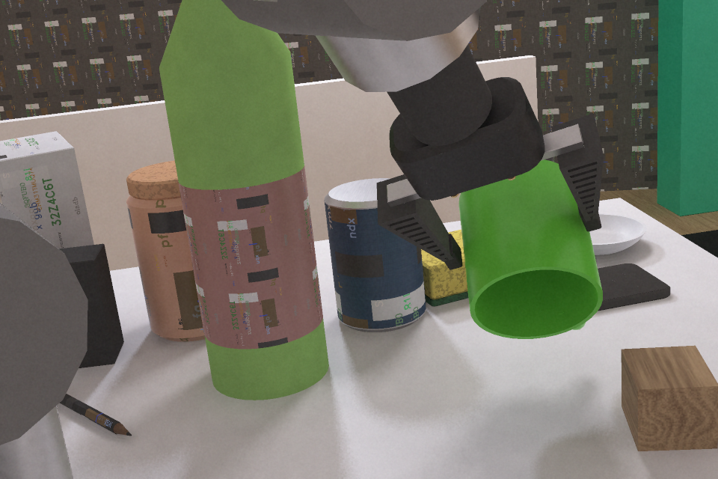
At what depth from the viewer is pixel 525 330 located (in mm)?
591

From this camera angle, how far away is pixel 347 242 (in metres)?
0.698

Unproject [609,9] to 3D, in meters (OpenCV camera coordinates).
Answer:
(0.957, -0.877, 3.418)

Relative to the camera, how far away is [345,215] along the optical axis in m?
0.691

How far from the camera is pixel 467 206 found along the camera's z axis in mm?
588

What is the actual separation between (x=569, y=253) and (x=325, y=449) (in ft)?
0.636

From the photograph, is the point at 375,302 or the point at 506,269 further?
the point at 375,302

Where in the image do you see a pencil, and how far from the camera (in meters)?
(94, 415), 0.620 meters

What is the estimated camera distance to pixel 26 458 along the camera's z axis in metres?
0.388

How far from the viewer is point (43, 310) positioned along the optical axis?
358 millimetres

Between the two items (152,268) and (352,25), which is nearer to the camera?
(352,25)

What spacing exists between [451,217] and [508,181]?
28.50 inches

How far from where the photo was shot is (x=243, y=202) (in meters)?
0.586

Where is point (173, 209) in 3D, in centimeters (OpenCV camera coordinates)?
(-14.5, -2.3, 69.8)

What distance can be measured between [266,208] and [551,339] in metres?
0.243

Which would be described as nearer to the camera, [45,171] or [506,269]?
[506,269]

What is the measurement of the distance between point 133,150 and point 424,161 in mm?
791

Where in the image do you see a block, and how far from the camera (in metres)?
(669, 399), 0.514 metres

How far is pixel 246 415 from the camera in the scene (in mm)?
614
